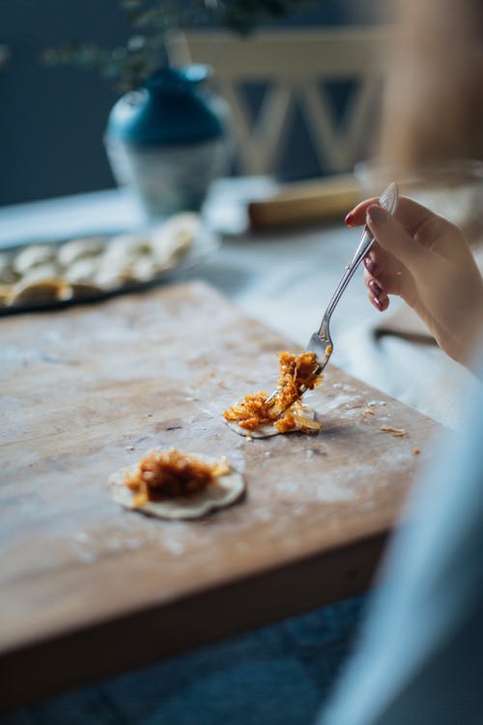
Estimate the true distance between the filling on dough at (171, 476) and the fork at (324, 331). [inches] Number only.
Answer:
8.1
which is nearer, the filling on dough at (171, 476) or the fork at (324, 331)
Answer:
filling on dough
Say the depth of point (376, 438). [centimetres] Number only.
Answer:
82.3
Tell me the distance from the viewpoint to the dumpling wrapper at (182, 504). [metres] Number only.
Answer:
0.756
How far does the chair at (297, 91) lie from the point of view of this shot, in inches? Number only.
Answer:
78.2
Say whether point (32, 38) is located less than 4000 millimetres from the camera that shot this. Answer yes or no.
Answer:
yes
